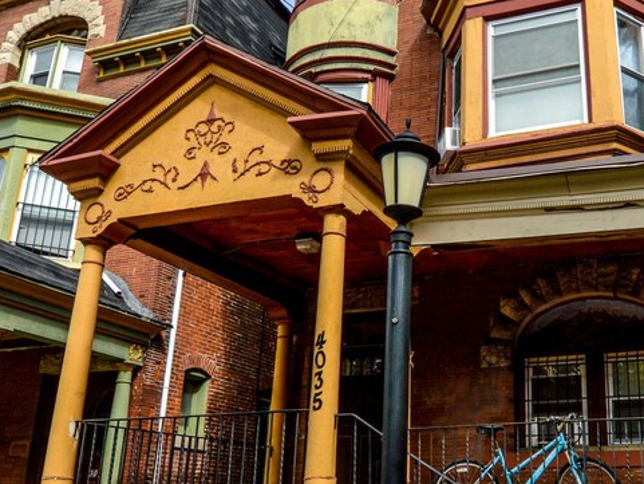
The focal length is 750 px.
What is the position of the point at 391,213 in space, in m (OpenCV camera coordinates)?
(0.38, -0.14, 3.94)

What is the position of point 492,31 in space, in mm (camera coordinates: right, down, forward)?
(2419, -2954, 10447)

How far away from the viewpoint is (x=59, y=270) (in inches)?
478

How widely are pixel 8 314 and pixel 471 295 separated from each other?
5.96 metres

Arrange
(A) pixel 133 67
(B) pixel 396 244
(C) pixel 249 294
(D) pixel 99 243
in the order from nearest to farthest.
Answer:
1. (B) pixel 396 244
2. (D) pixel 99 243
3. (C) pixel 249 294
4. (A) pixel 133 67

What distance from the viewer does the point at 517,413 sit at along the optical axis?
9.13 m

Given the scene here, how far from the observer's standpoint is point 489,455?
354 inches

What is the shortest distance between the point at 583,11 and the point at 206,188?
5.50m

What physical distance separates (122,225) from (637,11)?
711cm

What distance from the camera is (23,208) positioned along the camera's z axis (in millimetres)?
14611

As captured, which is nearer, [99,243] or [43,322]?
[99,243]

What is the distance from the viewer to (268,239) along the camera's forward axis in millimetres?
9285

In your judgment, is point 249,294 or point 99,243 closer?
point 99,243

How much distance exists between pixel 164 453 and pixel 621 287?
281 inches

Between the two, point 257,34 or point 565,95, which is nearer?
point 565,95

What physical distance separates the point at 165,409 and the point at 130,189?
15.4 feet

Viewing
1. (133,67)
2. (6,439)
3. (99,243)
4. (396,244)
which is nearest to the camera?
(396,244)

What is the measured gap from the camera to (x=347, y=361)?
1101 cm

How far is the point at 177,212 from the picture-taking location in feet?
26.7

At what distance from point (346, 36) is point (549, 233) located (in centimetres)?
654

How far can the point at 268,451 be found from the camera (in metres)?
8.37

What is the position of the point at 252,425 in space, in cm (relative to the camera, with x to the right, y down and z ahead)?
(-103, 296, 1252)

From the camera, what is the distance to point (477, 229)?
7.40m
